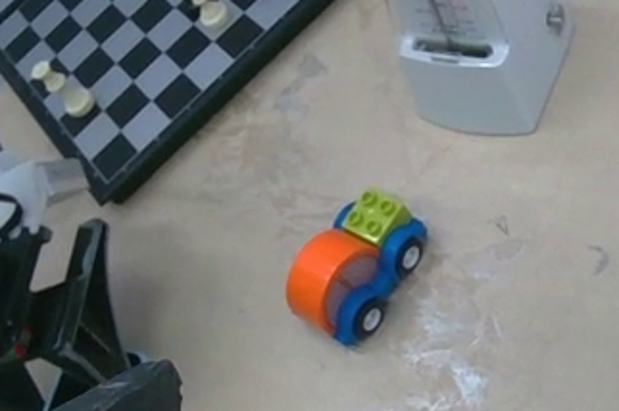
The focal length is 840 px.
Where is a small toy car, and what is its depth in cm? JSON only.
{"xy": [360, 256], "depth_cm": 52.1}
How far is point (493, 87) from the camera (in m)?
0.536
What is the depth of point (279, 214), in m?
0.615
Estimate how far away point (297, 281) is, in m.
0.518
